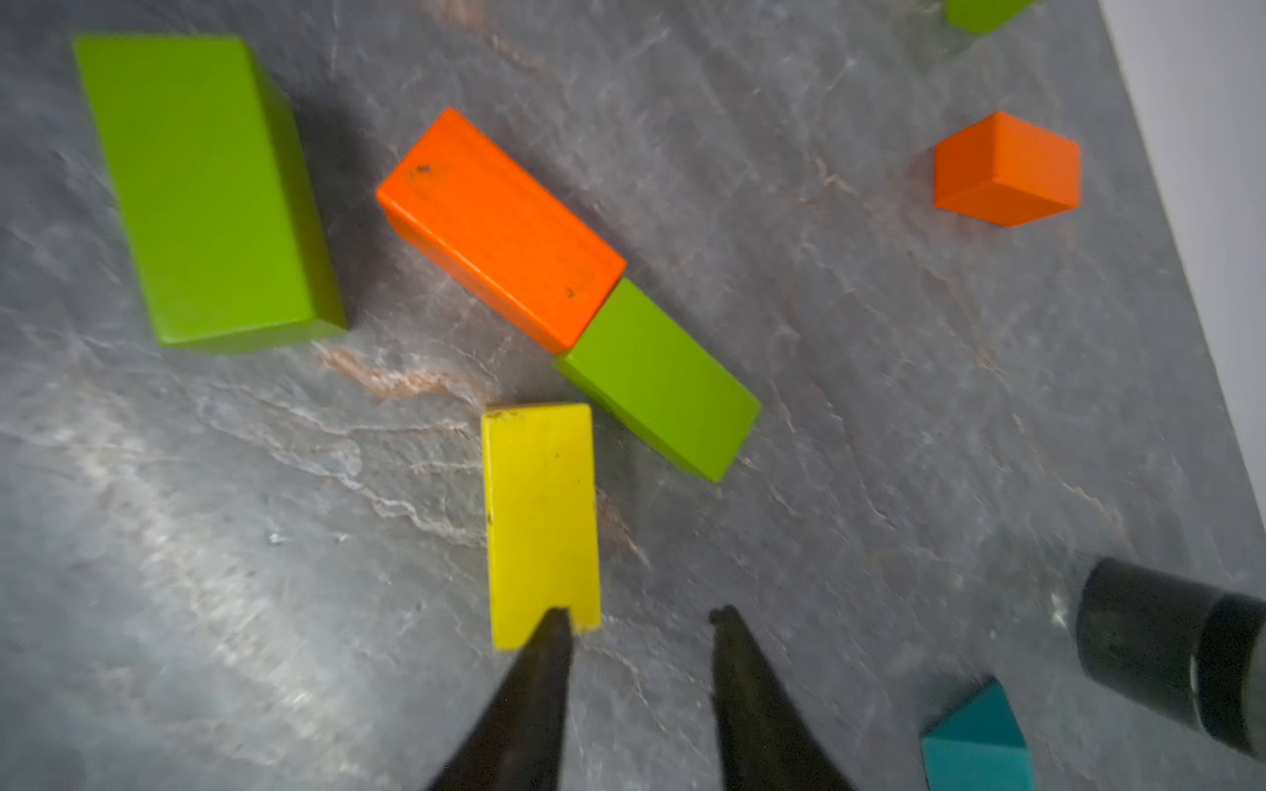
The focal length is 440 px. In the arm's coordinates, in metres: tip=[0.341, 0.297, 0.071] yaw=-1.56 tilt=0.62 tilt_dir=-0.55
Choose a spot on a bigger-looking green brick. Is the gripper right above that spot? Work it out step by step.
Bigger-looking green brick: pixel (205, 185)
Spot straight below the gripper: (596, 584)
Gap right in the picture ≈ -0.089 m
Gap up in the picture ≈ 0.090 m
Picture right, in the arm's axes = (cos(yaw), sin(yaw)) = (cos(-1.56), sin(-1.56)) = (0.011, -1.000)
Picture up, in the arm's axes = (-sin(yaw), cos(yaw)) = (1.000, 0.011)
Move = gap right * picture right + gap up * picture up = -0.089 * (0.011, -1.000) + 0.090 * (1.000, 0.011) = (0.089, 0.090) m
Goal = tip + move = (0.341, 0.297) + (0.089, 0.090) = (0.430, 0.387) m
Distance to move = sqrt(0.089^2 + 0.090^2) = 0.127 m
Lined up (within 0.02 m)? 0.127 >= 0.02, so no
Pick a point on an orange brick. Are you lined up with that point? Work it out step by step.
Orange brick: pixel (500, 226)
Spot straight below the gripper: (596, 584)
Gap right in the picture ≈ -0.028 m
Gap up in the picture ≈ 0.090 m
Picture right, in the arm's axes = (cos(yaw), sin(yaw)) = (cos(-1.56), sin(-1.56)) = (0.011, -1.000)
Picture up, in the arm's axes = (-sin(yaw), cos(yaw)) = (1.000, 0.011)
Move = gap right * picture right + gap up * picture up = -0.028 * (0.011, -1.000) + 0.090 * (1.000, 0.011) = (0.090, 0.029) m
Goal = tip + move = (0.341, 0.297) + (0.090, 0.029) = (0.431, 0.326) m
Distance to move = sqrt(0.090^2 + 0.029^2) = 0.095 m
Lined up (within 0.02 m)? 0.095 >= 0.02, so no
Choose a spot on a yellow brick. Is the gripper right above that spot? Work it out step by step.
Yellow brick: pixel (541, 521)
Spot straight below the gripper: (596, 584)
Gap right in the picture ≈ -0.015 m
Gap up in the picture ≈ 0.017 m
Picture right, in the arm's axes = (cos(yaw), sin(yaw)) = (cos(-1.56), sin(-1.56)) = (0.011, -1.000)
Picture up, in the arm's axes = (-sin(yaw), cos(yaw)) = (1.000, 0.011)
Move = gap right * picture right + gap up * picture up = -0.015 * (0.011, -1.000) + 0.017 * (1.000, 0.011) = (0.017, 0.015) m
Goal = tip + move = (0.341, 0.297) + (0.017, 0.015) = (0.358, 0.312) m
Distance to move = sqrt(0.017^2 + 0.015^2) = 0.023 m
Lined up (within 0.02 m)? 0.023 >= 0.02, so no
